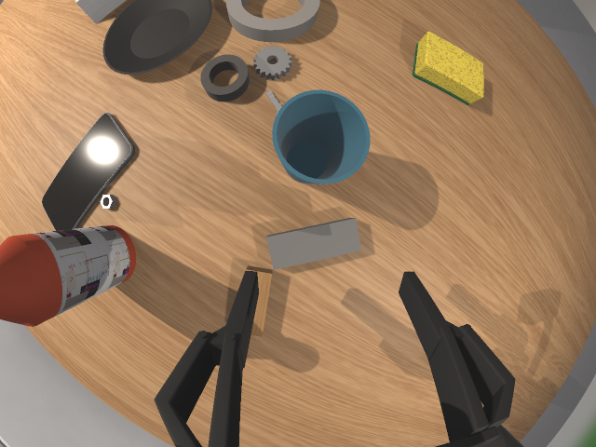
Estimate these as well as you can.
Query: What planar move lines the claw up with the sponge at 448,69, no forward motion, in cm? A rough figure will do. Answer in a sentence.
Result: For a straight-on approach to the sponge at 448,69, shift the end effector 15 cm to the right and 18 cm up.
Query: Along the approach axis only, how far from the fingertips to the gear at 269,57, in cm? A rough figure will do. Answer in a sentence.
Result: Depth-wise, along the approach, the gear at 269,57 lies in front of the fingers by 15 cm.
Query: Identify whether the end effector should move up or down in the wrist image to point at the block at 263,298. Answer in a sentence.
Result: Judging by the wrist camera, the tool tip reaches alignment with the block at 263,298 by moving down.
Query: In the wrist view, how should the gripper be shifted to sit in line with the roll of tape at 220,67, in cm? A rough figure will do. Answer in a sentence.
Result: Centering the claw on the roll of tape at 220,67 means moving it 11 cm to the left and 17 cm up.
Query: The bottle at 60,270 sideways from the fingers: how far, in cm? A rough figure will do. Answer in a sentence.
Result: The lateral move that lines the hand up with the bottle at 60,270 is 20 cm to the left.
Query: Robot, how far are your fingertips from the block at 314,243, in cm? A rough figure will do. Answer in a sentence.
Result: The distance from the fingertips to the block at 314,243 is 7 cm.
